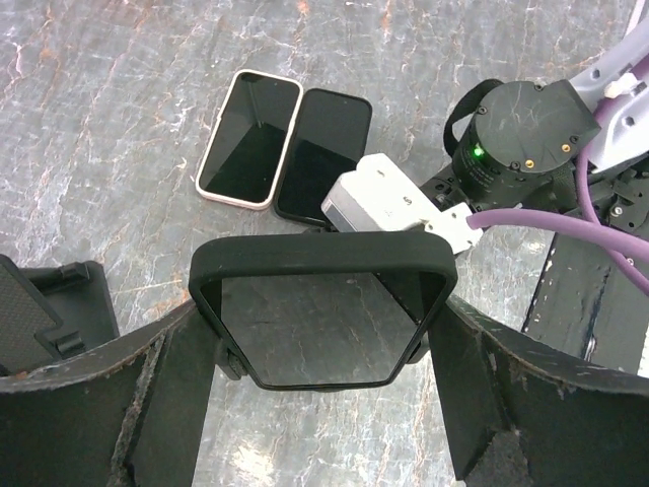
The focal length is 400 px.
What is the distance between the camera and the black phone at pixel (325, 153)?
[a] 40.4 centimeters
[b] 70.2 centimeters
[a] 40.4 centimeters
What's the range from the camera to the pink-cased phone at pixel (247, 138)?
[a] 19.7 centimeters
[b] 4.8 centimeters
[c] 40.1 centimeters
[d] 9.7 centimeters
[c] 40.1 centimeters
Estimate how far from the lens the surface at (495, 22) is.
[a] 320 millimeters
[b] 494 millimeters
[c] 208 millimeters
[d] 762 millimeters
[b] 494 millimeters
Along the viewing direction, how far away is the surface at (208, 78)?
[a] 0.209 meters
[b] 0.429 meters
[b] 0.429 meters
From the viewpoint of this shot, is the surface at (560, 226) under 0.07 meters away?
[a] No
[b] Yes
[a] No
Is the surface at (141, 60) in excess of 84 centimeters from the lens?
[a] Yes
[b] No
[b] No
